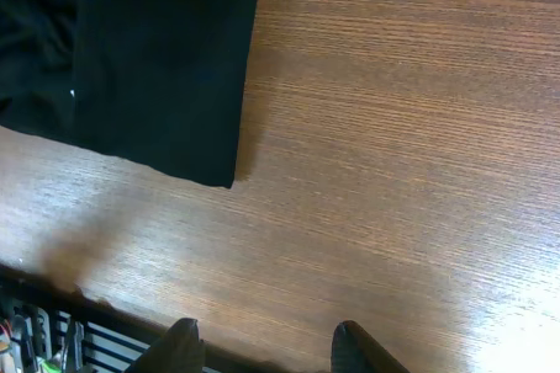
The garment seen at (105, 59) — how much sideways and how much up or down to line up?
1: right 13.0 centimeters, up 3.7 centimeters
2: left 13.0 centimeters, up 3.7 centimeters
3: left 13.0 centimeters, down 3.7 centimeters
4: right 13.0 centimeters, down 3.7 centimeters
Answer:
2: left 13.0 centimeters, up 3.7 centimeters
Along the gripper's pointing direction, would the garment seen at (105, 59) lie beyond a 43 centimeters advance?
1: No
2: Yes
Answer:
1: No
